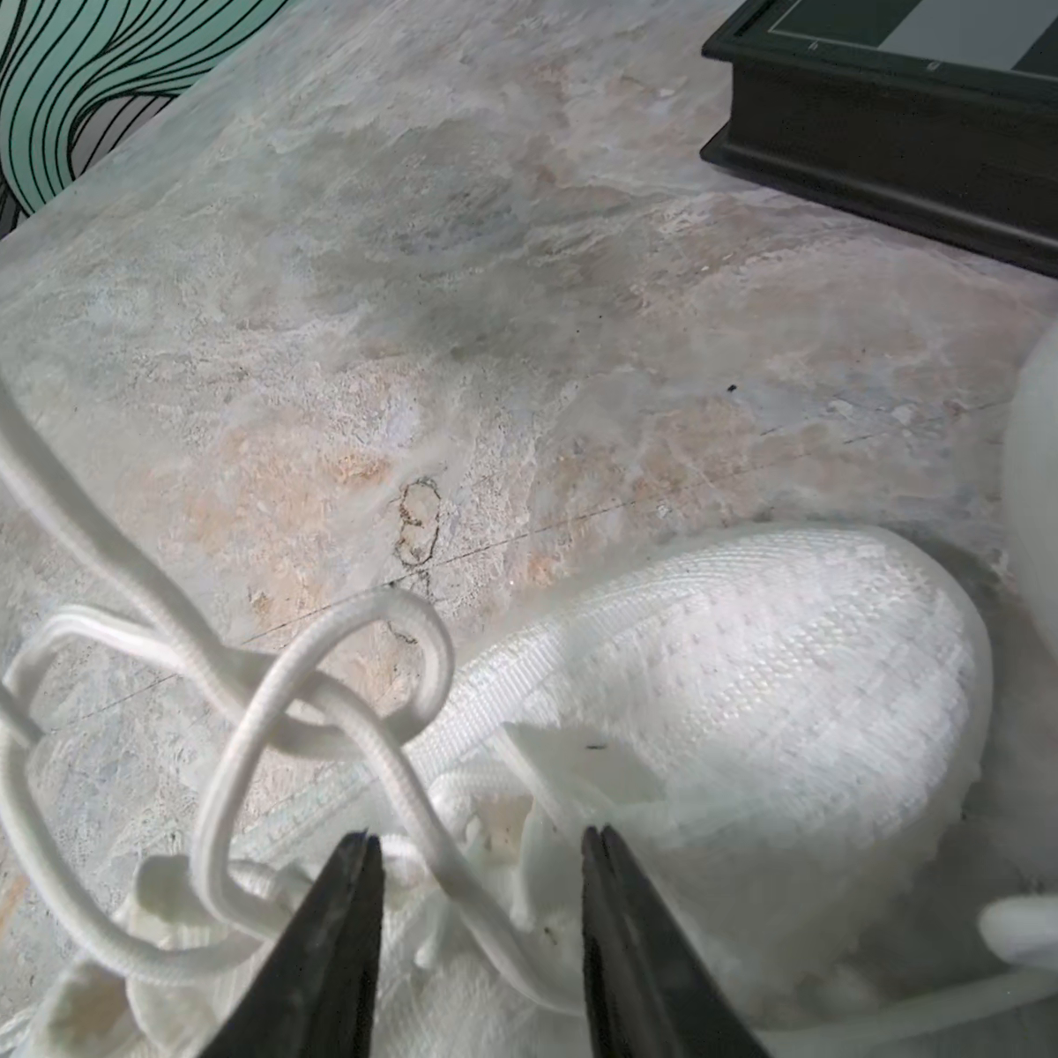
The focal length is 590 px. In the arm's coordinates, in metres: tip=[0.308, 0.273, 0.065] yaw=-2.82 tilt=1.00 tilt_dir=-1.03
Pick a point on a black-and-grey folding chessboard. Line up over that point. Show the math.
Black-and-grey folding chessboard: at (1038, 130)
Where the gripper would land: (502, 863)
Offset right in the picture ≈ 0.144 m
Offset up in the picture ≈ 0.156 m
Picture right, in the arm's axes = (cos(yaw), sin(yaw)) = (cos(-2.82), sin(-2.82)) = (-0.949, -0.316)
Picture up, in the arm's axes = (-sin(yaw), cos(yaw)) = (0.316, -0.949)
Move = offset right × picture right + offset up × picture up = 0.144 × (-0.949, -0.316) + 0.156 × (0.316, -0.949) = (-0.087, -0.194) m
Target = tip + move = (0.308, 0.273) + (-0.087, -0.194) = (0.221, 0.079) m
Length of the move = √((-0.087)² + (-0.194)²) = 0.213 m
Lined up before moving (within 0.02 m)? 0.213 ≥ 0.02, so no
